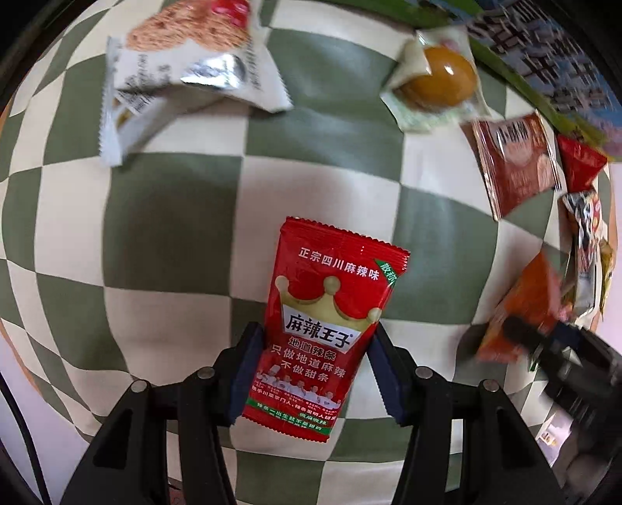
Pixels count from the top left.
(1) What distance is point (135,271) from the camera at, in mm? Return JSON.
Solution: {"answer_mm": 109}
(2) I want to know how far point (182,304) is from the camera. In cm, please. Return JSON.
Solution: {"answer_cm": 11.7}
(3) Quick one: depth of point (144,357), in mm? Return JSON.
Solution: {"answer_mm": 121}
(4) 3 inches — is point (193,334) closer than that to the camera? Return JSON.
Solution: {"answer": false}
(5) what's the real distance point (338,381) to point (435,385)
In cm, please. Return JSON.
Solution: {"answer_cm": 4.9}
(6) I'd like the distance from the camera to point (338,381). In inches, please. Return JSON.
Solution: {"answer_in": 3.9}
